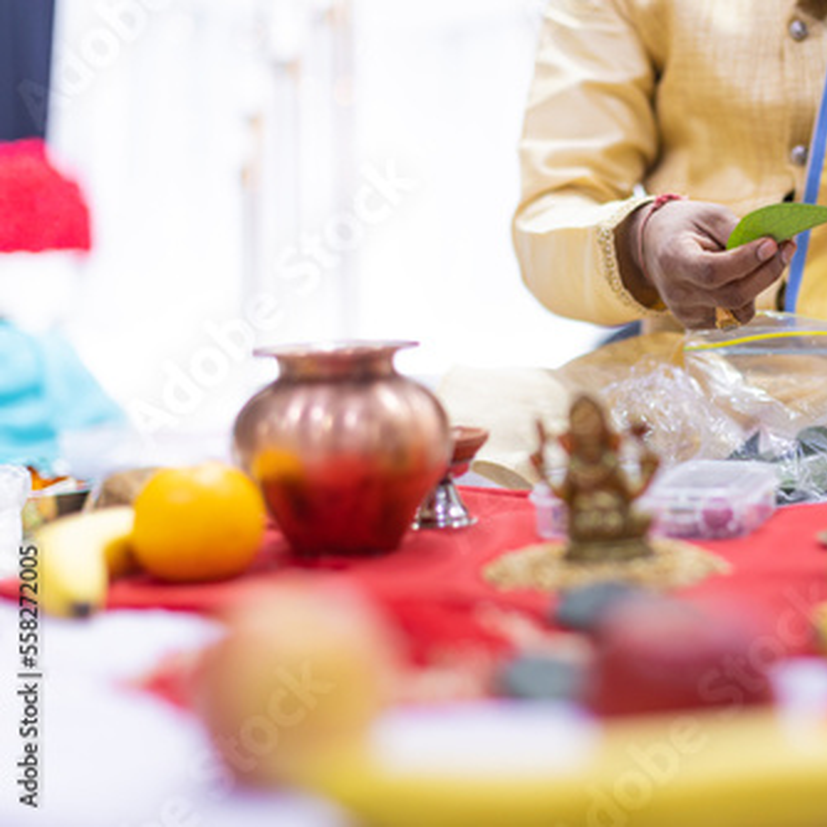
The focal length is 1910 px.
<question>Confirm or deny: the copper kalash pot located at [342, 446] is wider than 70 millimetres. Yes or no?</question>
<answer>yes</answer>
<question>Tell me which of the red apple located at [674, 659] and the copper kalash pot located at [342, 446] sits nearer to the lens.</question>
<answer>the red apple</answer>
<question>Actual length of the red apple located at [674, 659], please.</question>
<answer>2.9 inches</answer>
